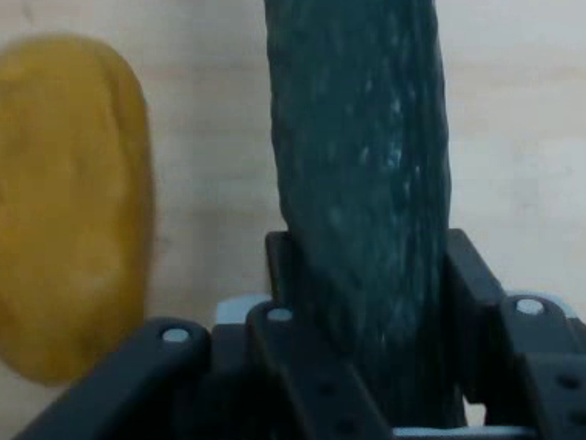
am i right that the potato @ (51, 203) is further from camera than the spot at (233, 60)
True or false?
False
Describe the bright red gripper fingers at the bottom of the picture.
The gripper fingers are black, not bright red, and have small pale round fasteners on them.
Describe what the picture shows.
A black gripper is around a long dark green object that looks like a cucumber, with a rounded yellow-brown object to its left on a pale surface.
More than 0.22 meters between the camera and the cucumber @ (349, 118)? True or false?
False
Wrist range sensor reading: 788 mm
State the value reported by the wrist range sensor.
The wrist range sensor reports 788 mm.
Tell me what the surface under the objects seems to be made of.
It seems to be made of light-coloured wood.
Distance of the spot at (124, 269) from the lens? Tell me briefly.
0.229 meters or so.
